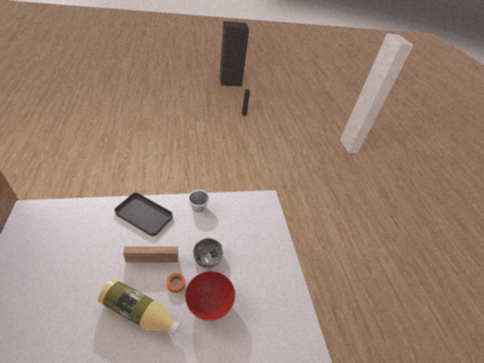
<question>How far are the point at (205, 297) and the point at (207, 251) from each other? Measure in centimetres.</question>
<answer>14 centimeters.</answer>
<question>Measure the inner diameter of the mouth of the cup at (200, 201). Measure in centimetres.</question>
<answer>7 centimeters.</answer>
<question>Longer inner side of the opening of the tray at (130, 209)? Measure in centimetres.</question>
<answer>17 centimeters.</answer>
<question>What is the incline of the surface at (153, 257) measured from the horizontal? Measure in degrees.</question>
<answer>90°.</answer>
